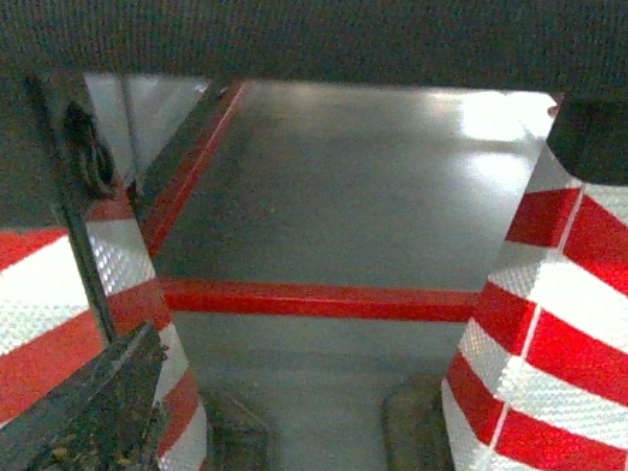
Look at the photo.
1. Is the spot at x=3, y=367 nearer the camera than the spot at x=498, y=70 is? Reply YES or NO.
NO
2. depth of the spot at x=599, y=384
approximately 591 millimeters
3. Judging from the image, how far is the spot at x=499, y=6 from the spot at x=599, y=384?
approximately 578 millimeters
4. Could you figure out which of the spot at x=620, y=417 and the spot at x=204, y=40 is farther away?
the spot at x=620, y=417
